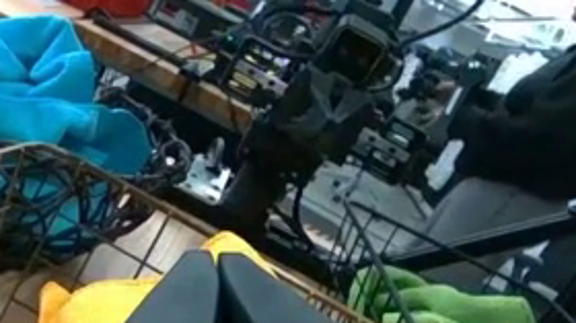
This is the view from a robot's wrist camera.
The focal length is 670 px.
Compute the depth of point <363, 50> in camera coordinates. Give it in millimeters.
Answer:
Point <363, 50> is at a depth of 616 mm.
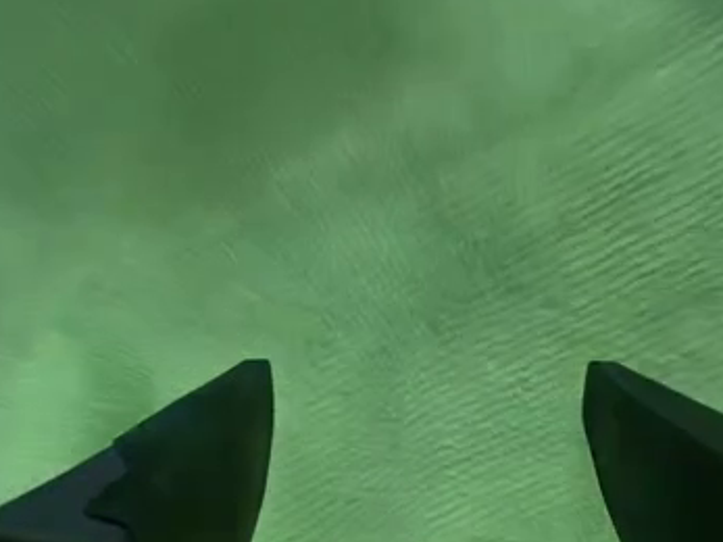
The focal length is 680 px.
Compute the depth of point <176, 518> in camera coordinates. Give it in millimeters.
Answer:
Point <176, 518> is at a depth of 66 mm.
